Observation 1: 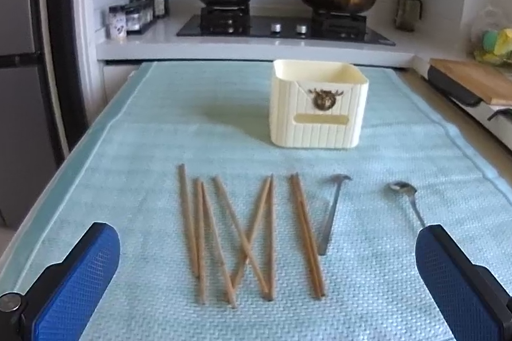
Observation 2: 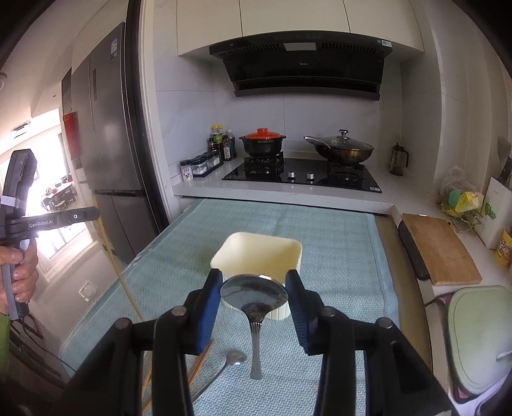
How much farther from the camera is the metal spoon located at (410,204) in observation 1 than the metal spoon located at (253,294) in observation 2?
15.0 inches
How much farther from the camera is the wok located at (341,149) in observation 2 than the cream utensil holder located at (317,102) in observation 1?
6.9 inches
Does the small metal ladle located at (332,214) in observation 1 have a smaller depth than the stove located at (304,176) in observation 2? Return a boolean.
True
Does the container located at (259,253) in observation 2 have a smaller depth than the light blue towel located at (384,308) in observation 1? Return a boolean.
False
